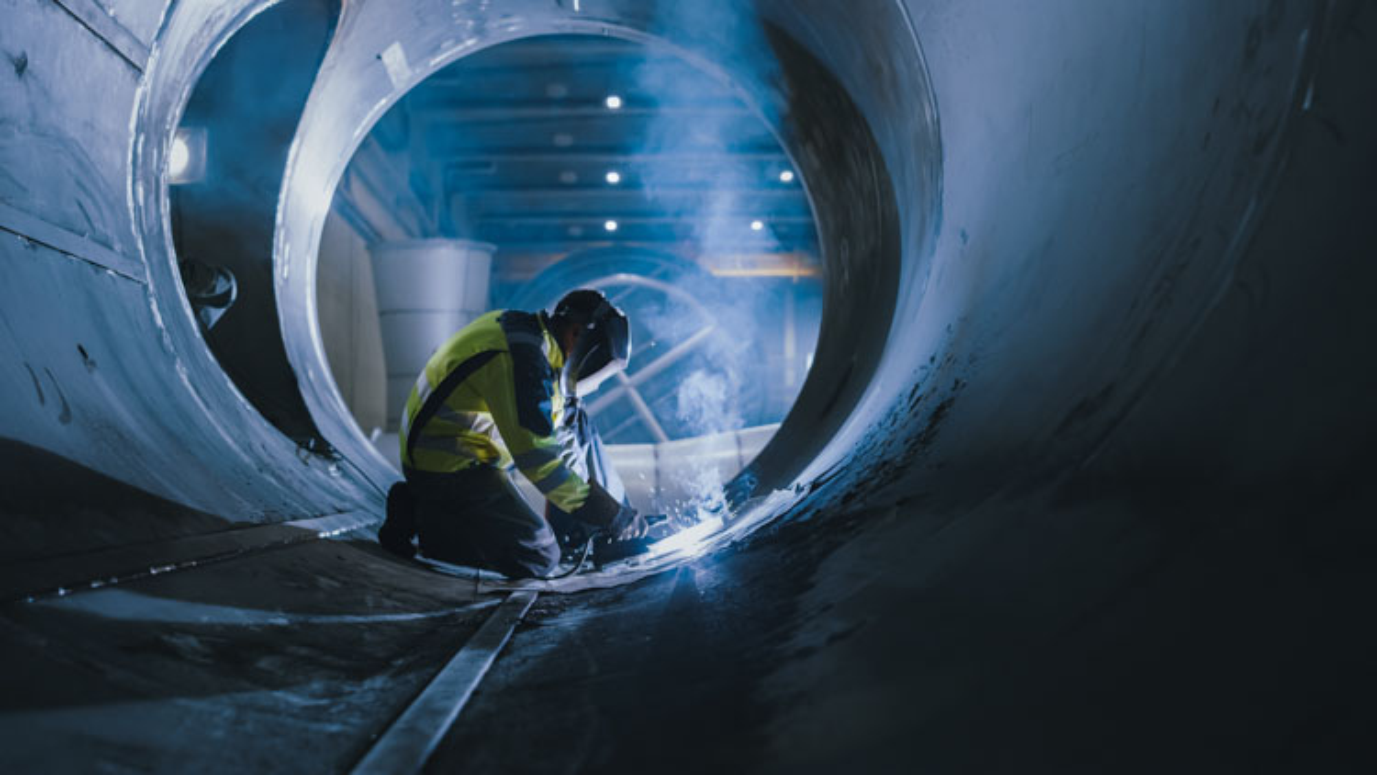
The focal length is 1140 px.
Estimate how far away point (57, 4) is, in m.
2.717
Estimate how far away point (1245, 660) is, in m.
1.749
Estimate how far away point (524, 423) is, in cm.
378.9
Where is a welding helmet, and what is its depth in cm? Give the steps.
Location: (592, 340)
Opposite edges: (592, 392), (593, 291)
Size in pixels = sqrt((593 - 592)^2 + (392 - 291)^2) = 101 px
True size: about 36.4 cm
Distance = focal length * true size / size in pixels = 1140 * 36.4 / 101 = 410.9 cm
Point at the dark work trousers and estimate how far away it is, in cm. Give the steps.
Location: (502, 509)
Opposite edges: (421, 544), (610, 463)
Size in pixels = sqrt((610 - 421)^2 + (544 - 463)^2) = 206 px
True size: about 70.8 cm
Distance = focal length * true size / size in pixels = 1140 * 70.8 / 206 = 391.8 cm
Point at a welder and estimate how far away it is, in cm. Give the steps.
Location: (511, 428)
Opposite edges: (456, 561), (584, 289)
Size in pixels = sqrt((584 - 456)^2 + (561 - 289)^2) = 301 px
True size: about 103.7 cm
Distance = focal length * true size / size in pixels = 1140 * 103.7 / 301 = 392.8 cm
